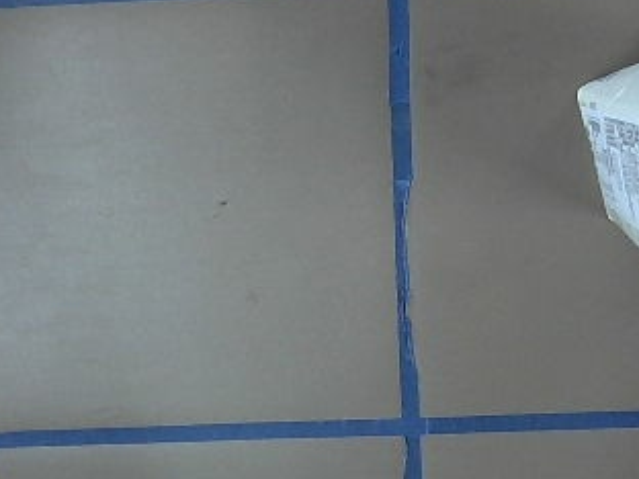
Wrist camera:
need distance the surface at [97, 164] to the surface at [123, 5]
Tell me briefly.

I get 3.2 inches.

If you measured from the camera, would the surface at [586, 64] or the surface at [91, 447] be closer? Tell me briefly.

That would be the surface at [586, 64].

distance camera the surface at [357, 277]
Tell me briefly.

Its depth is about 19.7 inches.

What's the distance from my viewpoint to the surface at [123, 5]? Tell me briefly.

Estimated at 18.4 inches.

From the camera, how far is the surface at [183, 359]? Tell me briefly.

It's about 20.4 inches away.

Distance of the surface at [232, 267] from the lens? Tell me briefly.

Close to 19.8 inches.

